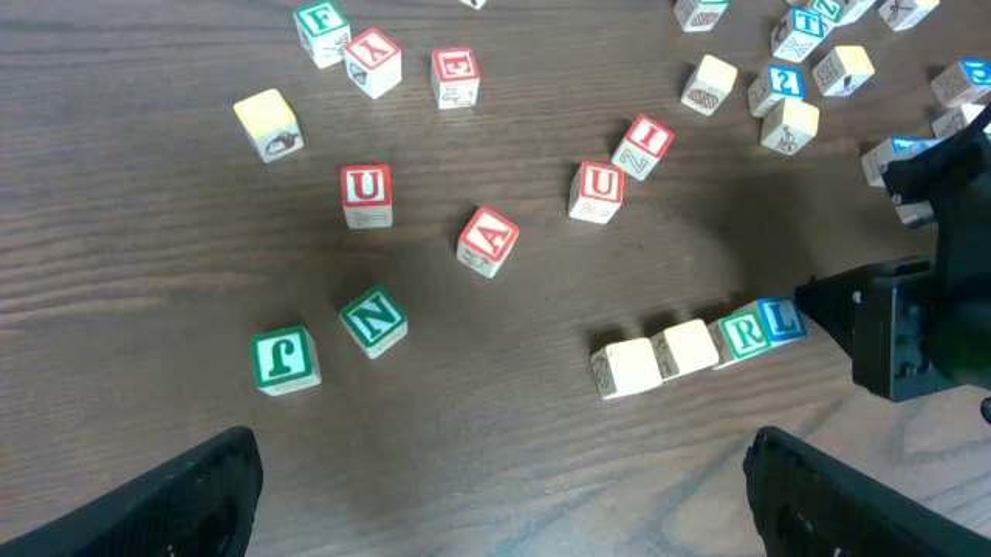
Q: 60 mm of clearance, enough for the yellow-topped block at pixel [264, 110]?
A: Yes.
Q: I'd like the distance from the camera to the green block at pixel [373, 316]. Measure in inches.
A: 11 in.
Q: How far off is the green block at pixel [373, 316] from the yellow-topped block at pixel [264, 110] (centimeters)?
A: 16 cm.
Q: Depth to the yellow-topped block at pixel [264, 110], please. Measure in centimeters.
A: 32 cm.
